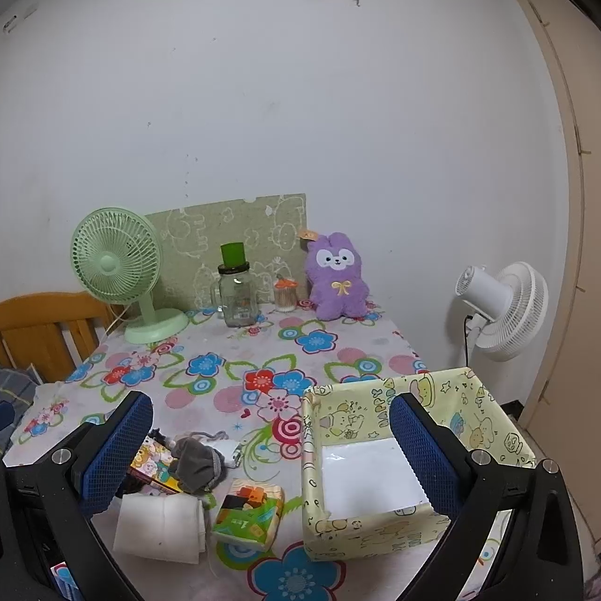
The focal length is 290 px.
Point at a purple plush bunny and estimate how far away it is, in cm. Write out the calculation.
Pixel: (334, 263)
Edge pixels: (310, 281), (360, 272)
Apparent span = √((360 - 310)² + (281 - 272)²) = 51 px
Actual span ≈ 12.3 cm
Depth = focal length × actual span / apparent span = 290 × 12.3 / 51 = 69.9 cm
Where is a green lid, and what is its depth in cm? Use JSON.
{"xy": [232, 252], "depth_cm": 62.0}
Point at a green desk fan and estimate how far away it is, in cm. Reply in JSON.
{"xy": [115, 248], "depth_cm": 51.3}
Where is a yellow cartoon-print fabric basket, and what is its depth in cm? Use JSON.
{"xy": [456, 398], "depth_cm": 27.8}
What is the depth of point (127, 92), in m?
0.557
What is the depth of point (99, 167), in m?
0.643
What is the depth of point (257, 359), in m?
0.538
